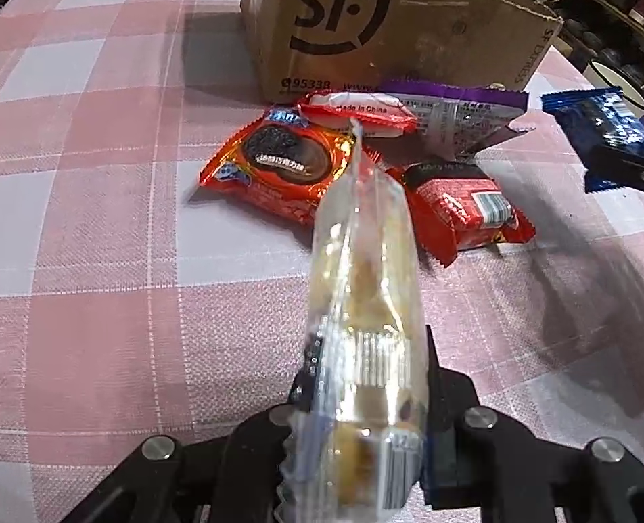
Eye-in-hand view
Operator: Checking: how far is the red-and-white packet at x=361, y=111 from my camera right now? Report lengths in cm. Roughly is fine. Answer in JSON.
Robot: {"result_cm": 22}
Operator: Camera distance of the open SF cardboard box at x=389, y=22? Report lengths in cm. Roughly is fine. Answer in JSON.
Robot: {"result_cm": 22}
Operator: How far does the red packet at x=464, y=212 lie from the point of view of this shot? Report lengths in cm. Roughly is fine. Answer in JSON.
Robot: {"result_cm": 20}
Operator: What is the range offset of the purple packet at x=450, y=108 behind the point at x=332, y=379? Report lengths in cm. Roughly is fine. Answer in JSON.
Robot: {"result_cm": 14}
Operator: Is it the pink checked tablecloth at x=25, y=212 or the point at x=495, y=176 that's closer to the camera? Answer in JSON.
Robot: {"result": "pink checked tablecloth at x=25, y=212"}
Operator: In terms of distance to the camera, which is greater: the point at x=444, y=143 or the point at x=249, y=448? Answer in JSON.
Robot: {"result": "point at x=444, y=143"}
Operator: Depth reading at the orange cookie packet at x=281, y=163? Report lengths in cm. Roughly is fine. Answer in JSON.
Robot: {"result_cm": 20}
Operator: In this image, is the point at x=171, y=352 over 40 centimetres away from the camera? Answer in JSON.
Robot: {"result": false}
